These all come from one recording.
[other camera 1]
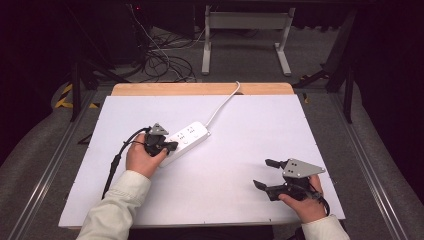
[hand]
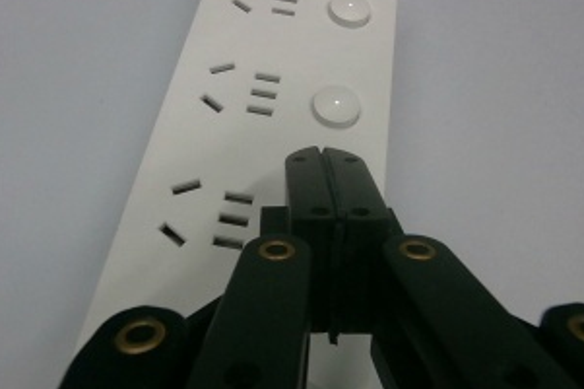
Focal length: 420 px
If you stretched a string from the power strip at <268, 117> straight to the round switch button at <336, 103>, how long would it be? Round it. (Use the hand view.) approx. 2 centimeters
